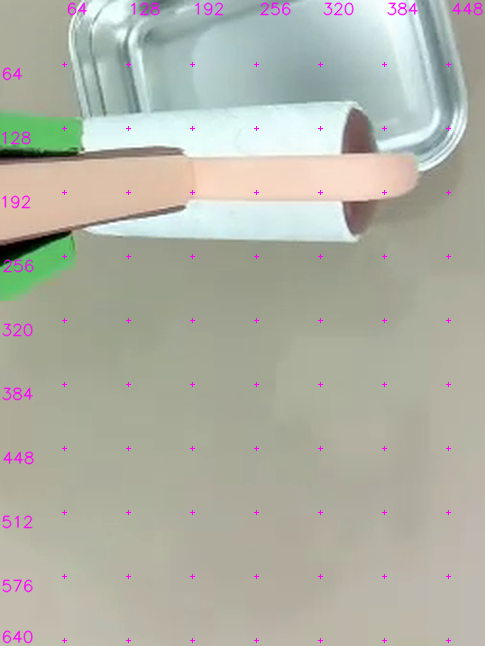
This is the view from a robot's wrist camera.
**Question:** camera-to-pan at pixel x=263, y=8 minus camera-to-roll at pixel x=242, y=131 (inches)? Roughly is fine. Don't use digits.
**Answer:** Six inches

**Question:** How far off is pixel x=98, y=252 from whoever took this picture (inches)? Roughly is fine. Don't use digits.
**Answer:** Sixteen inches

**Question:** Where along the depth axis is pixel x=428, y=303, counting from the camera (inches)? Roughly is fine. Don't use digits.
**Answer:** Fifteen inches

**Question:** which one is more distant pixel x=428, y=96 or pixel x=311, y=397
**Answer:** Pixel x=311, y=397

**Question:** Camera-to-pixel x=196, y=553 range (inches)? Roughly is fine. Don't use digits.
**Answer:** Eighteen inches

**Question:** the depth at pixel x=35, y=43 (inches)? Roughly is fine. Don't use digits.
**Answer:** Fifteen inches

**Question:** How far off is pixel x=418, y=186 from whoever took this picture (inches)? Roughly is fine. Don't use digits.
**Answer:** Fourteen inches

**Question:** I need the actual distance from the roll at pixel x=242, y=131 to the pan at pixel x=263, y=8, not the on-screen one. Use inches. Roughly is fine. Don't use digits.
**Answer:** Seven inches

